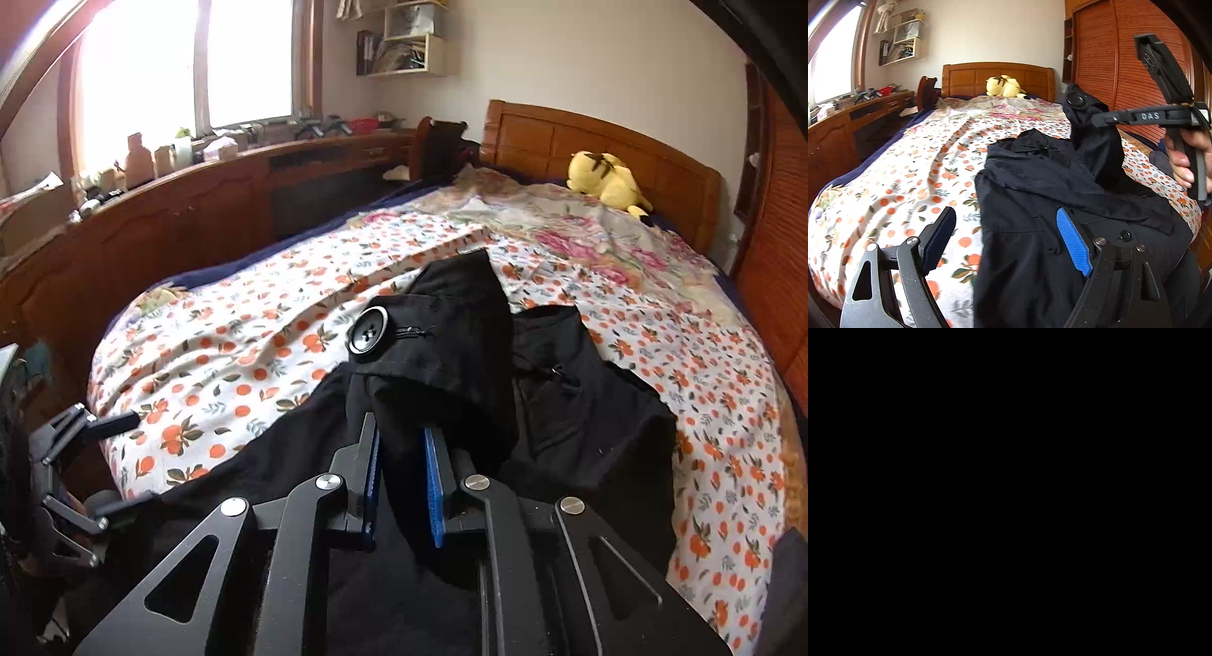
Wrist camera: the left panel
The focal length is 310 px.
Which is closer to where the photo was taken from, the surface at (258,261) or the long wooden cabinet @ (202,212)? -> The surface at (258,261).
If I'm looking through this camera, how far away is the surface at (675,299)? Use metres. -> ~0.659 metres.
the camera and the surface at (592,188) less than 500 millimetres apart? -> No.
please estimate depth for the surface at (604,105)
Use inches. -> ~45.9 inches.
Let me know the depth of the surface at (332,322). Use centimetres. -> ~48.8 centimetres.
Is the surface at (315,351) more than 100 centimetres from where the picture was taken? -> No.
